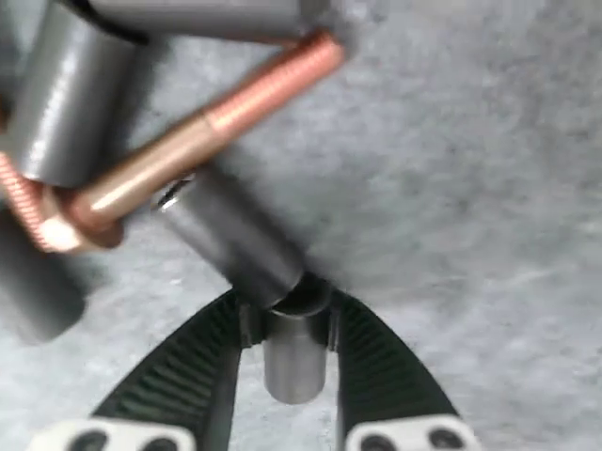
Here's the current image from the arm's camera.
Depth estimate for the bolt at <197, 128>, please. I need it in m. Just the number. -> 0.093
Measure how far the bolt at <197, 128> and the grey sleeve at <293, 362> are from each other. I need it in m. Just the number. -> 0.066
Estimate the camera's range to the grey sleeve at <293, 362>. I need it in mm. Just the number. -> 116
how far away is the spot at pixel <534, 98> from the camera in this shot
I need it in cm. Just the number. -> 9.4
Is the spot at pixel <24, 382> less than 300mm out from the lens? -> Yes.
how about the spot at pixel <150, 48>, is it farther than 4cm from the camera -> Yes.
